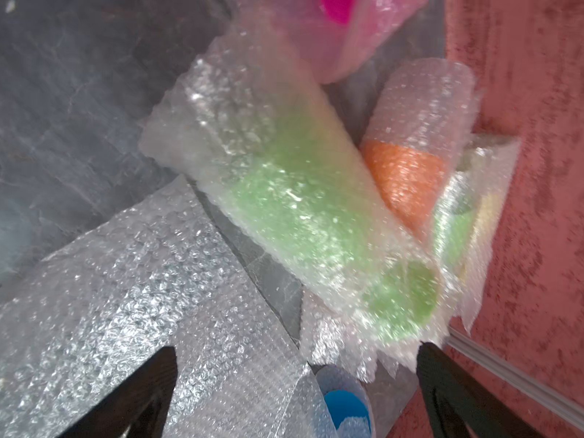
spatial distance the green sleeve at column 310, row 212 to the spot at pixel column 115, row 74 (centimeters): 13.5
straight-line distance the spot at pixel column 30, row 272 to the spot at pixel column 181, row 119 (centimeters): 12.6
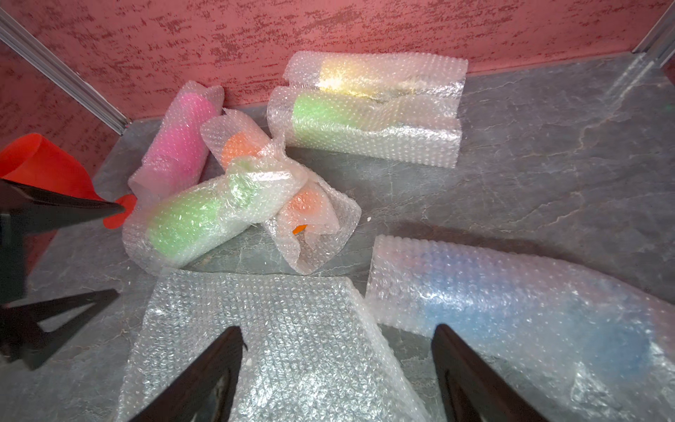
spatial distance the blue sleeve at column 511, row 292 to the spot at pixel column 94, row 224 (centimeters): 71.0
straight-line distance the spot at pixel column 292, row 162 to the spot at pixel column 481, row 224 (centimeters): 26.7
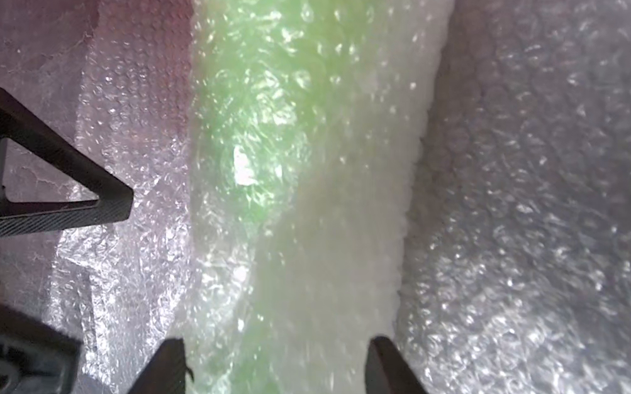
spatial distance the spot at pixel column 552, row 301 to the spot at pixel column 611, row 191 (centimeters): 4.2
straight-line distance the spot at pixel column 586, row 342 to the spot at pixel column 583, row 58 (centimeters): 9.4
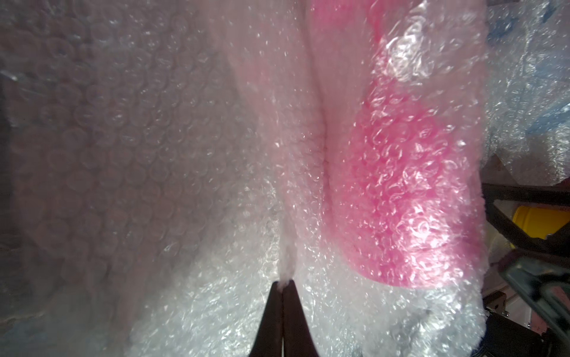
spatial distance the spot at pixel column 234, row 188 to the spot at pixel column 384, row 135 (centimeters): 8.8
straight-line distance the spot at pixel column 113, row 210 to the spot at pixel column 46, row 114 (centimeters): 4.7
